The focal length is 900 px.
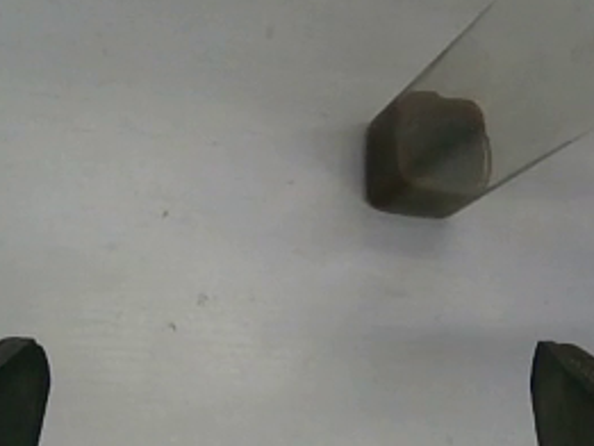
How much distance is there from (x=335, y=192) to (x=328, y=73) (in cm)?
6.7

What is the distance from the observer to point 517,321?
47.9 centimetres

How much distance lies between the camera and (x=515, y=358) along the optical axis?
472mm

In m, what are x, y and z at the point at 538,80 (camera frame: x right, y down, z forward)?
(0.092, -0.054, 0.340)

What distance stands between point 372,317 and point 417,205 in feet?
0.204

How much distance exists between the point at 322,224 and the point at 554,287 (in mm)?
139

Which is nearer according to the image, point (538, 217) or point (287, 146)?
point (287, 146)

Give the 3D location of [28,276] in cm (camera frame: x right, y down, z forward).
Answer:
(-12.1, 2.4, 40.7)

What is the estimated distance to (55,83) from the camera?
17.22 inches

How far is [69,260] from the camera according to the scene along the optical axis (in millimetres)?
414

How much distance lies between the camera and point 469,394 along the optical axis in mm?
458

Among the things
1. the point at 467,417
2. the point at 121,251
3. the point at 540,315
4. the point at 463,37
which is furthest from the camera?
the point at 540,315

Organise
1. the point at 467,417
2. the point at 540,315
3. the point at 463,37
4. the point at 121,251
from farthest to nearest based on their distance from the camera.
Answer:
the point at 540,315 > the point at 467,417 > the point at 121,251 > the point at 463,37

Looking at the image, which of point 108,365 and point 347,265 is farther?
point 347,265

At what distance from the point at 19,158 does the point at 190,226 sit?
86 millimetres

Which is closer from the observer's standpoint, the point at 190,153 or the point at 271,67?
the point at 190,153

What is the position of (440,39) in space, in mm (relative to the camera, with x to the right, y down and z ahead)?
(83, -105, 517)

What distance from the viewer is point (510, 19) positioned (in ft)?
1.124

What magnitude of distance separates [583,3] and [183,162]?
21.2 centimetres

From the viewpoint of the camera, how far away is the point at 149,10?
0.464m

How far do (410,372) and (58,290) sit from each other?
0.178 m

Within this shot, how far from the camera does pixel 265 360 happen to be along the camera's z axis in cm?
43.0

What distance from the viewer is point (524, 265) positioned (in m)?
0.491
